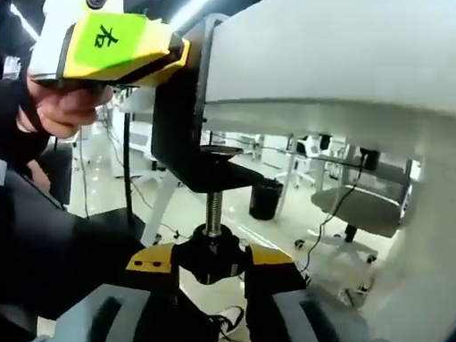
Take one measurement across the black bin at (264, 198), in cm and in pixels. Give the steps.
Physical size ≈ 21.4 cm
Opposite edges: (250, 195), (278, 203)
Size in the image = √((278 - 250)² + (203 - 195)²) = 29 px
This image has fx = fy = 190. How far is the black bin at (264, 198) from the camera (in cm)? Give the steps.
Depth = focal length · physical size / size in the image = 190 · 21.4 / 29 = 140.2 cm
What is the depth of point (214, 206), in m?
0.088
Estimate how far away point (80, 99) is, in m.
0.098
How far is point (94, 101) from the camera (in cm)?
10.8
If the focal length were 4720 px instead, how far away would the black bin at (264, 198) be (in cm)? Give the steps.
Depth = focal length · physical size / size in the image = 4720 · 21.4 / 29 = 3483.0 cm
